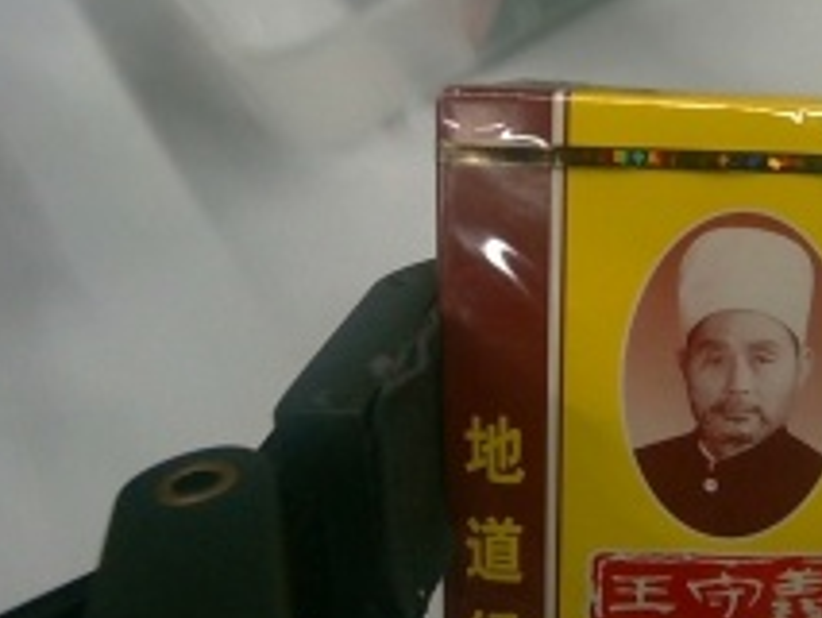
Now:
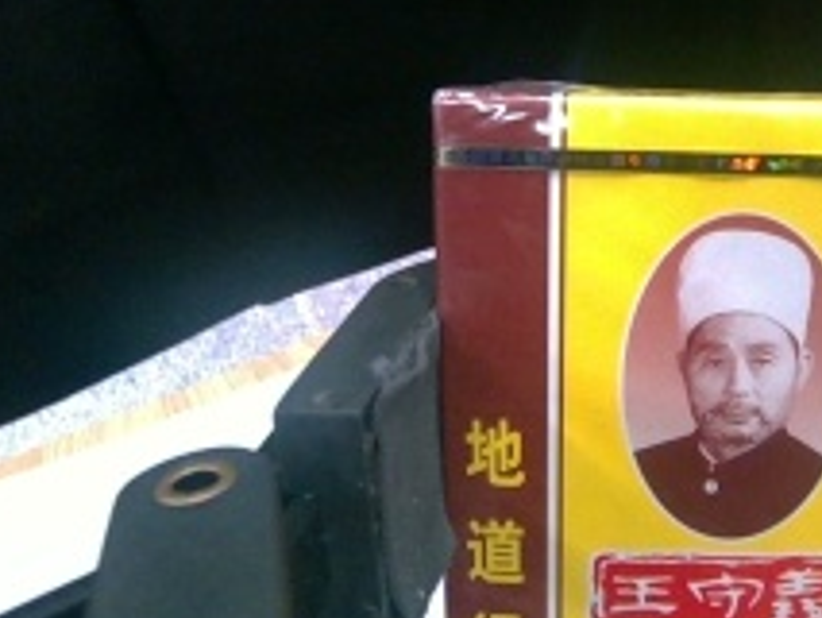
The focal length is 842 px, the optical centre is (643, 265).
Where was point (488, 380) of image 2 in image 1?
moved
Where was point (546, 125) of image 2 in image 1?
moved
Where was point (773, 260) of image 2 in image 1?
moved
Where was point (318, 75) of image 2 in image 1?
out of view
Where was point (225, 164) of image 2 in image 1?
out of view
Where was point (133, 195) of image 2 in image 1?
out of view
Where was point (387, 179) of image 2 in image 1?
out of view
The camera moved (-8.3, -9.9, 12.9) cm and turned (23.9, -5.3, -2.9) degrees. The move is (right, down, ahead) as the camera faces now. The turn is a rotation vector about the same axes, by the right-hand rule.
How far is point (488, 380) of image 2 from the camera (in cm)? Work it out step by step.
Same point in image 1: it moved, so can't triangulate
Depth ~ 8.6 cm
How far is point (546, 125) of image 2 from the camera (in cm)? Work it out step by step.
Same point in image 1: it moved, so can't triangulate
Depth ~ 8.1 cm
